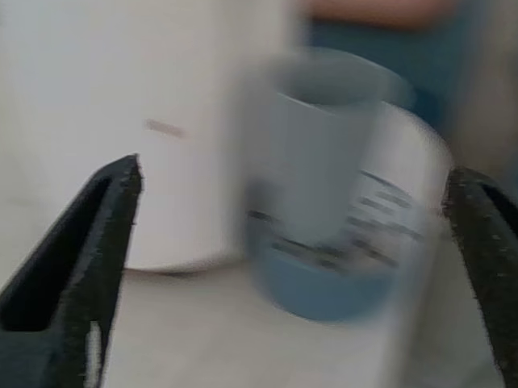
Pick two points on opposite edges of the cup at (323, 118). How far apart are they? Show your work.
Actual size ≈ 12.1 cm
Opposite edges: (277, 226), (351, 55)
Size in pixels = √((351 − 277)² + (226 − 55)²) = 186 px
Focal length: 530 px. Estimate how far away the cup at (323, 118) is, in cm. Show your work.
Distance = focal length × actual size ÷ size in pixels = 530 × 12.1 ÷ 186 = 34.5 cm
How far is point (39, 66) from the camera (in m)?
0.298
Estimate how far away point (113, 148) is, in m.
0.319
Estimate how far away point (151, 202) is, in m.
0.346
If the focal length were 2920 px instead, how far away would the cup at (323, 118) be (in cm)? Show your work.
Distance = focal length × actual size ÷ size in pixels = 2920 × 12.1 ÷ 186 = 190.0 cm
